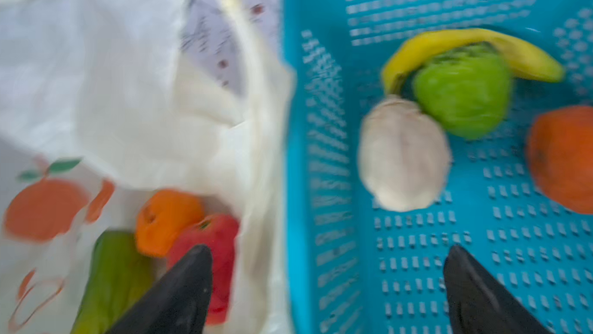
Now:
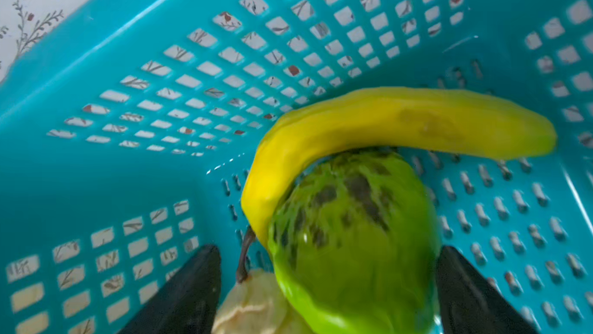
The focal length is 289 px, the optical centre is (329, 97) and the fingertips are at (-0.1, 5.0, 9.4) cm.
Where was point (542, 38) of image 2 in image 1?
[563, 28]
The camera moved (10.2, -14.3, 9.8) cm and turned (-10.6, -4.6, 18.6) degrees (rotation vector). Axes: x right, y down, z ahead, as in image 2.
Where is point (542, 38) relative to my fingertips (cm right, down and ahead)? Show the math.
Same point in image 1: (563, 28)
Lens distortion: small
With the camera's turn undone = (563, 28) rotated by (10.6, 4.6, -18.6) degrees = (579, -129)
Disparity in y = -129 − 38 = -167 px
Pixels from centre = -129 − 97 = -226 px
Depth = (focal length × move down − pixels from centre × move ahead) / disparity = (289 × (-14.3) − (-226) × 9.8) / (-167) = (-4132.7 − (-2214.8)) / (-167) = -1917.9 / (-167) = 11.5 cm
Right of the camera = (x − centre x) × depth / focal length = (542 − 329) × 11.5 / 289 = 8.5 cm
Down from the camera = (y − centre y) × depth / focal length = (38 − 97) × 11.5 / 289 = -2.3 cm
Offset = (right, down, depth) − fingertips = (8.5, -2.3, 11.5) − (-0.1, 5.0, 9.4) = (8.6, -7.3, 2.1) cm
If I closed now, would that point be between the fingertips? no
